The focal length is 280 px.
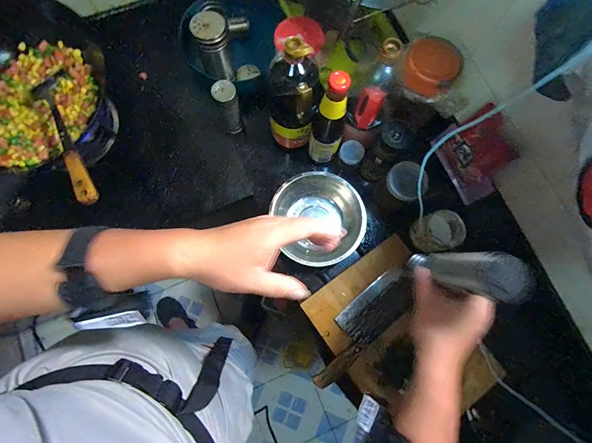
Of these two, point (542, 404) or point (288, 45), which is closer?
point (288, 45)

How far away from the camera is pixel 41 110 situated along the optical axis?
0.631 m

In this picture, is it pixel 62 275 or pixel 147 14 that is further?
pixel 147 14

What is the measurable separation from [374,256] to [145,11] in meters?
0.862

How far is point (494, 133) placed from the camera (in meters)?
0.608

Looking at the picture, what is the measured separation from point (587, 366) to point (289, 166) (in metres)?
0.718

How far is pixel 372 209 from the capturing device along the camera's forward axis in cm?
69.9

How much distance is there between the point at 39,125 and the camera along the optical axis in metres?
0.645

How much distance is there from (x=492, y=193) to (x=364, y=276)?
0.349 m

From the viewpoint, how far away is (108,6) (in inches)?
27.94

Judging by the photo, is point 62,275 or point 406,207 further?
point 406,207

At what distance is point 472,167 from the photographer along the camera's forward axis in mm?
653

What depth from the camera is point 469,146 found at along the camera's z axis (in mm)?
645

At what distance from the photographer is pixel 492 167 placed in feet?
2.062

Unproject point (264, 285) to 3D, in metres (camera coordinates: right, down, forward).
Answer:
(-0.033, 0.065, 0.288)

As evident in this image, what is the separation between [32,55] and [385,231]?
0.898m

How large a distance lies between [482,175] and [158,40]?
0.898 meters

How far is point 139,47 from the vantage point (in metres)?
0.750

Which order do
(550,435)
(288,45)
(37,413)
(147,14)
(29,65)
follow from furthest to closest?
(147,14)
(29,65)
(550,435)
(288,45)
(37,413)

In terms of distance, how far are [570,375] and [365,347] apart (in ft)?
1.258

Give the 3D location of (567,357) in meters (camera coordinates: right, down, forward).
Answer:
(0.534, 0.269, 0.552)

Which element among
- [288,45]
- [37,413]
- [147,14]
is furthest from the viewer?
[147,14]

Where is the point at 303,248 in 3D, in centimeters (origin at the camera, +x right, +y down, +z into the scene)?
(1.8, 6.4, 66.4)
